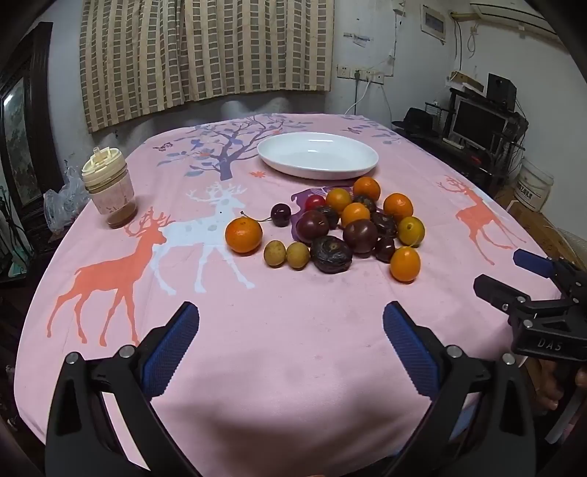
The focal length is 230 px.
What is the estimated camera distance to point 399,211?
11.14 inches

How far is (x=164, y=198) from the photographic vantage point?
35.6 cm

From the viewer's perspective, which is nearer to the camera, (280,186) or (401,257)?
(401,257)

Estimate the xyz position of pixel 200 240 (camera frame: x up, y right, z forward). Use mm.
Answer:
(1, -117, 277)

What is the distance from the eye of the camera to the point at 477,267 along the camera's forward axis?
0.231m

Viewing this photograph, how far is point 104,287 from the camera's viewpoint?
21.0cm

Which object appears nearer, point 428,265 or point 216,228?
point 428,265

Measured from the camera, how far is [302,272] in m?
0.240

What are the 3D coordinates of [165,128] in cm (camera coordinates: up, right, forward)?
(64.6, -71.6, 103.5)

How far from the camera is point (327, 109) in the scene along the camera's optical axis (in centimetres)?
120.9

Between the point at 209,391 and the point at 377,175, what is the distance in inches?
17.67

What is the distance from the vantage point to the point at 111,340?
16.1cm

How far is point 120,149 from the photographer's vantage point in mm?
1001

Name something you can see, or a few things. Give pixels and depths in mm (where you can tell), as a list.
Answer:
- monitor (477,125)
- empty white plate (317,156): 484 mm
- lidded jar (110,187): 257 mm
- plastic bag (64,202)

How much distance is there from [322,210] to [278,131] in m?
0.458

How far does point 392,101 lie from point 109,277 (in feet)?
5.563

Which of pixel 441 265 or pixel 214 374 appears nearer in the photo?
pixel 214 374

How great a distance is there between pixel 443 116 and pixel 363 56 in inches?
30.32
